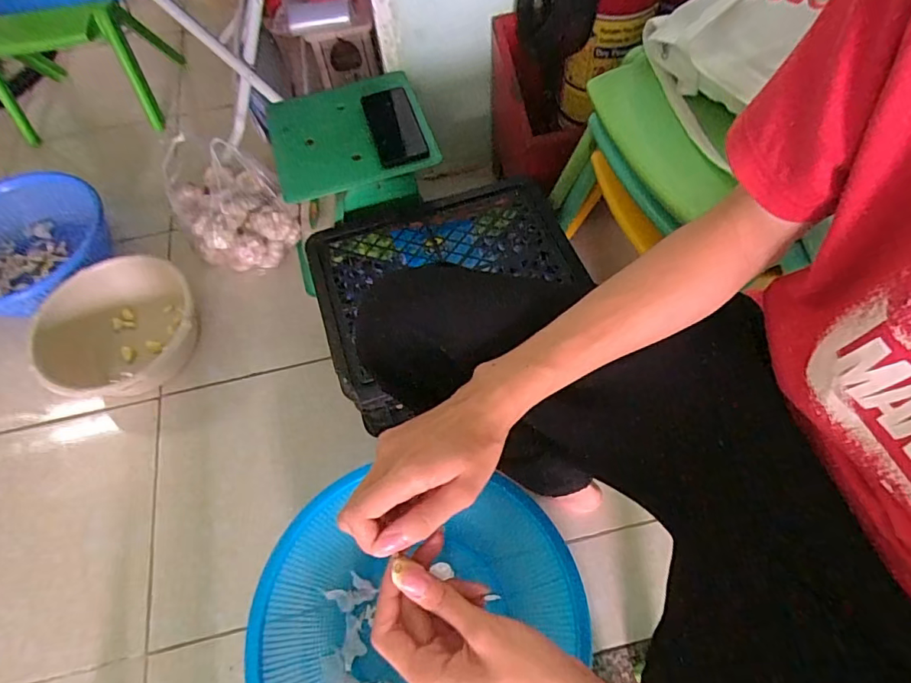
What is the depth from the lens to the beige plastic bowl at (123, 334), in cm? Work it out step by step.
Edge pixels: (29, 331), (198, 331)
Real span parallel to the image plane ≈ 30.3 cm
Span in pixels = 198 - 29 = 169 px
Focal length ≈ 510 px
Depth = focal length × real span / span in pixels = 510 × 30.3 / 169 = 91.4 cm
